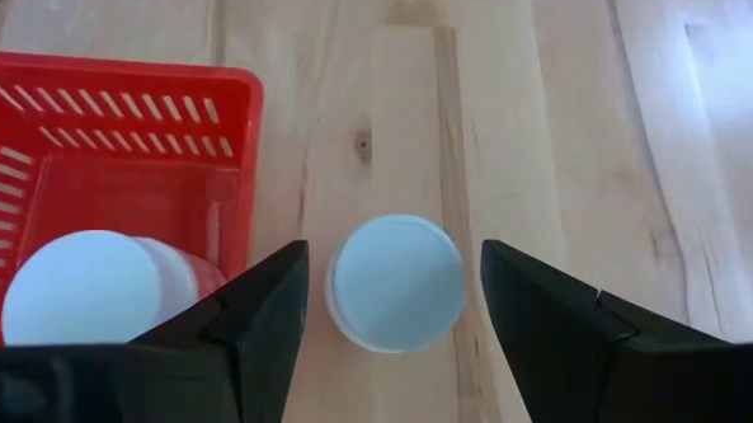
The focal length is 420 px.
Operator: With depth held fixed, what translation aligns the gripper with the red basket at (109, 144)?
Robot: Left 11.8 cm, up 1.4 cm
